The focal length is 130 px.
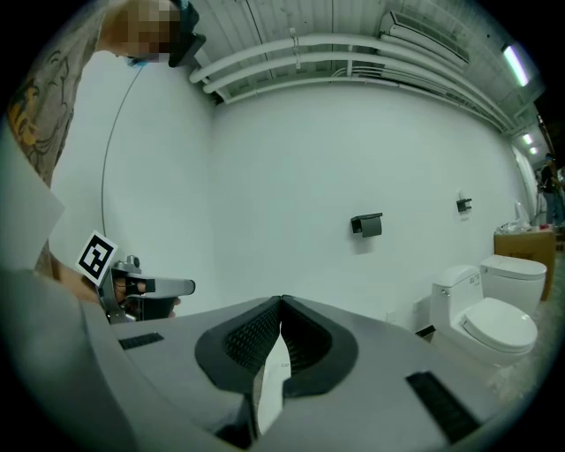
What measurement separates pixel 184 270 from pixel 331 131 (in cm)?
143.9

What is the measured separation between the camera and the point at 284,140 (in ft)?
3.103

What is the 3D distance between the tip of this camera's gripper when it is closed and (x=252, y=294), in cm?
91.6

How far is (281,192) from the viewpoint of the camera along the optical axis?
91.0 cm

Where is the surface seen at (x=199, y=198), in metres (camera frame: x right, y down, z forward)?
(-0.651, -0.218, 0.921)

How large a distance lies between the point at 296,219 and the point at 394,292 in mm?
862

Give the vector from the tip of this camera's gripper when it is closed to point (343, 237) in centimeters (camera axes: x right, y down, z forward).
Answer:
(39.7, 1.6, 70.2)

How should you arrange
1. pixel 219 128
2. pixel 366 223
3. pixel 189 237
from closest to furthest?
pixel 366 223, pixel 189 237, pixel 219 128

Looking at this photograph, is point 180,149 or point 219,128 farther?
point 219,128

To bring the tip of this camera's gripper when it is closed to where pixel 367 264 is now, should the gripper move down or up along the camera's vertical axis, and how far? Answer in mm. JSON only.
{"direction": "down", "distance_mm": 195}

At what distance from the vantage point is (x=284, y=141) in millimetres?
945

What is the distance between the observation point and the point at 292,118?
95.6 cm

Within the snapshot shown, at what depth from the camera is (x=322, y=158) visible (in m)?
0.879

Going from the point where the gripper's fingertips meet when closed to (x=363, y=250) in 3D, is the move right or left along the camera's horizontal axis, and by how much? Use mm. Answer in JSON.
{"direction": "right", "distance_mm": 524}

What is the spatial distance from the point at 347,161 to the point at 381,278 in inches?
33.31

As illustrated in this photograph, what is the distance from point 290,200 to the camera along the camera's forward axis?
0.893 metres

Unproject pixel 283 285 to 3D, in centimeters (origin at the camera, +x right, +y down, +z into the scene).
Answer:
(0.5, 39.8, 84.8)

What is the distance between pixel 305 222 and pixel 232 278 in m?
0.669

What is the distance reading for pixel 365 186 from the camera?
80.8 cm

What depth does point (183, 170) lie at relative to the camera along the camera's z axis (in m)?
0.788

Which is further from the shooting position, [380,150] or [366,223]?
[380,150]

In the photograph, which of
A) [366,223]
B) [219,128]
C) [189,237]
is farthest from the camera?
[219,128]

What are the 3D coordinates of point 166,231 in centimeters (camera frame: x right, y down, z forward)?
(-68.2, 3.2, 63.2)

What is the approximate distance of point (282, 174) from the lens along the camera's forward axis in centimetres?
92.1

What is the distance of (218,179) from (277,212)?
23.61 inches

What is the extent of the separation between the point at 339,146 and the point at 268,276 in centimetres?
107.0
